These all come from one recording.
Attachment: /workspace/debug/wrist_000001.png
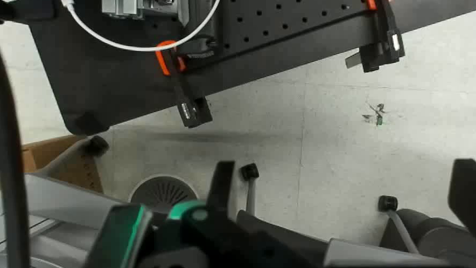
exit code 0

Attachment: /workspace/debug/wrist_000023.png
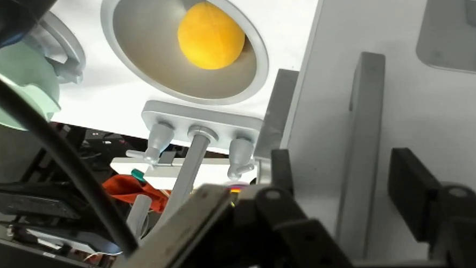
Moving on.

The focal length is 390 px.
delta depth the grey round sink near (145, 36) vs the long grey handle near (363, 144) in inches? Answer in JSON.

{"estimate_in": 9.4}

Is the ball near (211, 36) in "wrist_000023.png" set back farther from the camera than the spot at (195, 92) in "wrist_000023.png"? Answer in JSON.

{"estimate": false}

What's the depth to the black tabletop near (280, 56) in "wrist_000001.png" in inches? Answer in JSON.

{"estimate_in": 19.5}

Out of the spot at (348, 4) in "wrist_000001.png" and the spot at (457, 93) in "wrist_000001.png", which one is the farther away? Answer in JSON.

{"estimate": "spot at (457, 93) in \"wrist_000001.png\""}

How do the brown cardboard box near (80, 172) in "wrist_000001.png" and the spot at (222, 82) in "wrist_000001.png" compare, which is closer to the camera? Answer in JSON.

{"estimate": "spot at (222, 82) in \"wrist_000001.png\""}

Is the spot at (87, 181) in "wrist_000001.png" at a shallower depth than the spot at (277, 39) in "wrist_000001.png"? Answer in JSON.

{"estimate": false}

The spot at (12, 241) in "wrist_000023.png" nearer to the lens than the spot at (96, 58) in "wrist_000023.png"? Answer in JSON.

{"estimate": false}

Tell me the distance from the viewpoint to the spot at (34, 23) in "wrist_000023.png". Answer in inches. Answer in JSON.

{"estimate_in": 13.0}

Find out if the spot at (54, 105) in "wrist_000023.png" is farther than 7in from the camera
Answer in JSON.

{"estimate": true}

